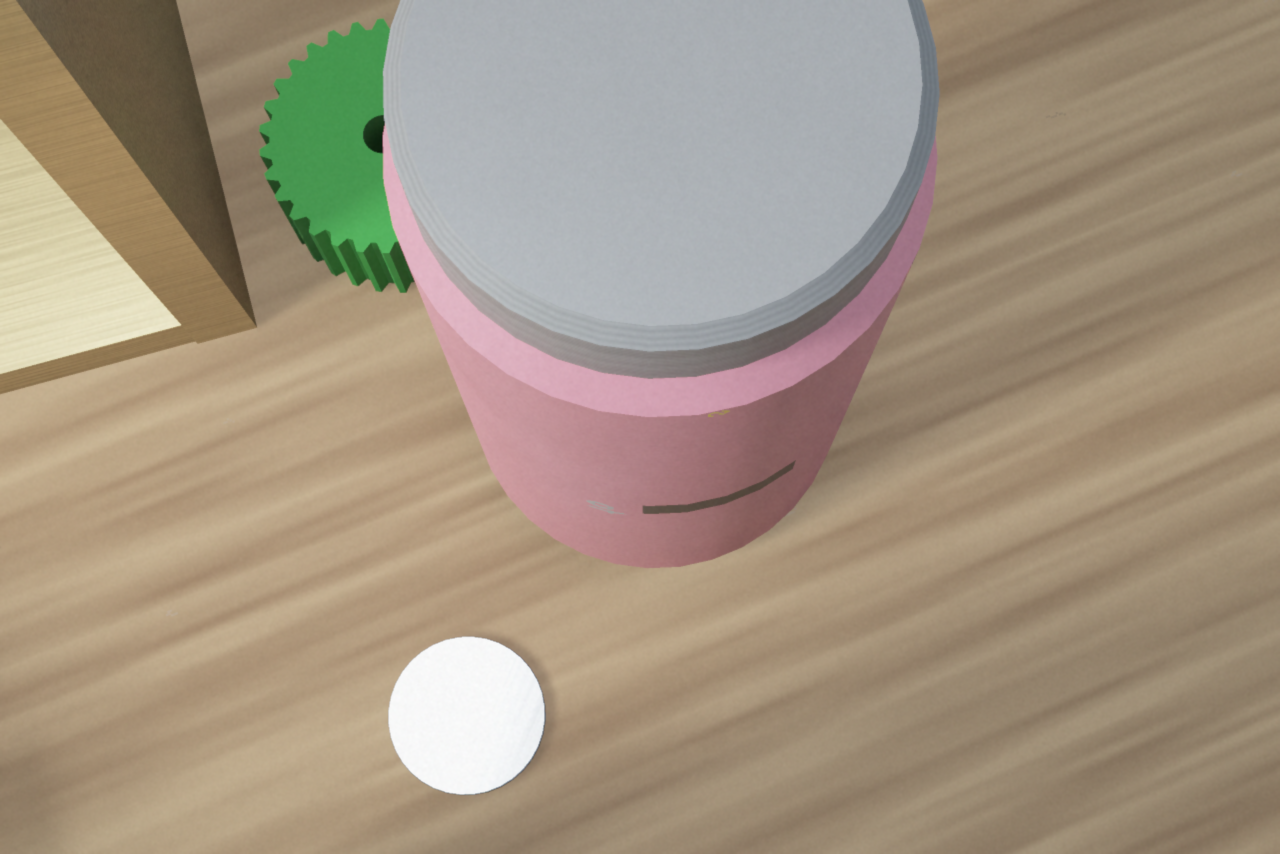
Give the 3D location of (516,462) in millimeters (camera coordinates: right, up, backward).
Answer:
(-17, -5, -262)

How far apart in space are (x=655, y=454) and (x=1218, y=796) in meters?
0.137

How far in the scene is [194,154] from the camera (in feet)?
1.008

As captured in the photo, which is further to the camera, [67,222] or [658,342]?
[67,222]

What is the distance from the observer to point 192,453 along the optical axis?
12.65 inches

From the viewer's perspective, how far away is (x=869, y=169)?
0.189m

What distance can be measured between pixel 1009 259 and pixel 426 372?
0.101m

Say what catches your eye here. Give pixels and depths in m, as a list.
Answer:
- jar (659, 243): 0.187 m

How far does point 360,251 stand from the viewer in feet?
1.003

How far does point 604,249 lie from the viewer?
187 millimetres

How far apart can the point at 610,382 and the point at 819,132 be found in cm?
3.4

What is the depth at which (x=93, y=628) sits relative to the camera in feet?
1.034

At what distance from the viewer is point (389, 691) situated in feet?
1.026

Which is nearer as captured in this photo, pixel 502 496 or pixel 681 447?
pixel 681 447

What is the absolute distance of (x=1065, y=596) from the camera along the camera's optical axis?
1.036 feet

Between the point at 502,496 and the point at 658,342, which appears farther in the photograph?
the point at 502,496

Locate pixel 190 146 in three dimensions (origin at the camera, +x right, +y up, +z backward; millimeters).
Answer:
(-71, 45, -305)
